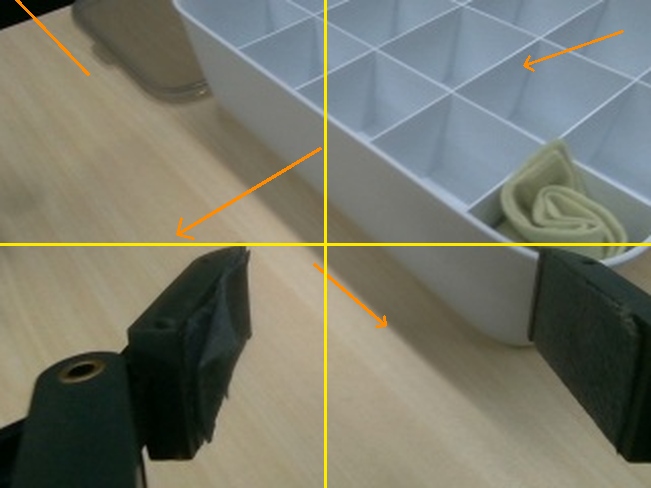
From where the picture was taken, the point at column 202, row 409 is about 7.3 cm away.
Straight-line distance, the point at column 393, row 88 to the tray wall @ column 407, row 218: 11.7 cm.
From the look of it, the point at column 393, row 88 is 27.0 cm from the camera.
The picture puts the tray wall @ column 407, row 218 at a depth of 19.0 cm.
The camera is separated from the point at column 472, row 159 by 24.7 cm.
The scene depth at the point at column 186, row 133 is 32.3 cm.
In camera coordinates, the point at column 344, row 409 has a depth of 19.7 cm.
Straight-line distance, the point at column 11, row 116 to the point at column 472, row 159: 34.6 cm.
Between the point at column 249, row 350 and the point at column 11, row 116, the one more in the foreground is the point at column 249, row 350.
